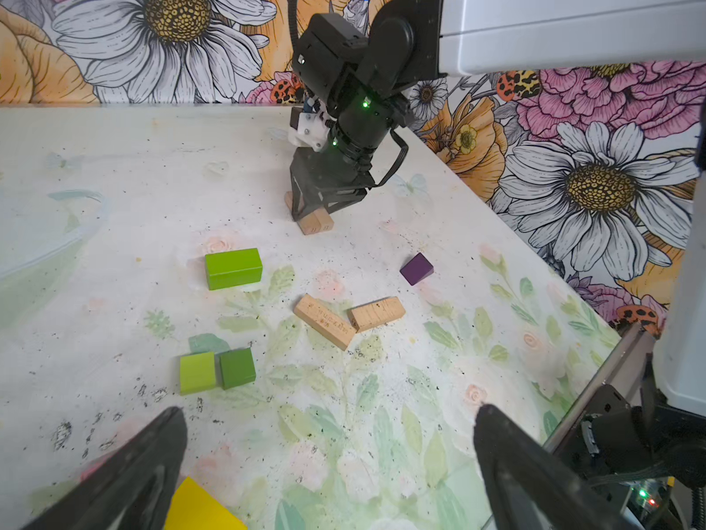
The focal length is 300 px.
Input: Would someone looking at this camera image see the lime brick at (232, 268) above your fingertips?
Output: yep
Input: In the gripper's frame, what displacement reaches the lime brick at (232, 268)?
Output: 4.3 inches left, then 3.0 inches down, then 9.3 inches forward
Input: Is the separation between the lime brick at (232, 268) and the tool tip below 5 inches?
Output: nope
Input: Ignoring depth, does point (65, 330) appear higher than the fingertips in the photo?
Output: yep
